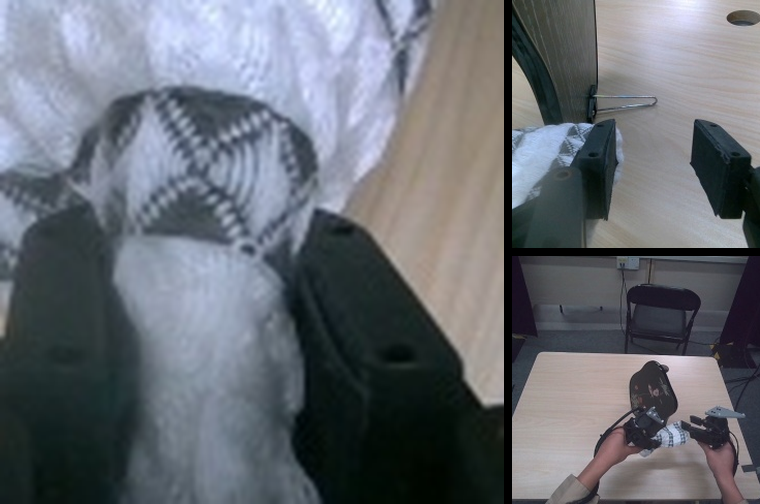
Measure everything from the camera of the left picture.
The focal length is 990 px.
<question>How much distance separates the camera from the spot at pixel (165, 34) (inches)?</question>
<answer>about 3.1 in</answer>
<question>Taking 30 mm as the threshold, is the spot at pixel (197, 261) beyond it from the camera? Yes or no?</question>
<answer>yes</answer>
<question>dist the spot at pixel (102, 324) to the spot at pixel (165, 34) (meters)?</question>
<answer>about 0.024 m</answer>
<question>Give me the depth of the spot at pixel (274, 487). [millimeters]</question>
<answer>about 77 mm</answer>
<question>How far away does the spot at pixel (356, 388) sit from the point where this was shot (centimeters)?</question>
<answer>about 7.4 cm</answer>
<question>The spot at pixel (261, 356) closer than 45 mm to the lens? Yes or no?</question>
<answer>no</answer>
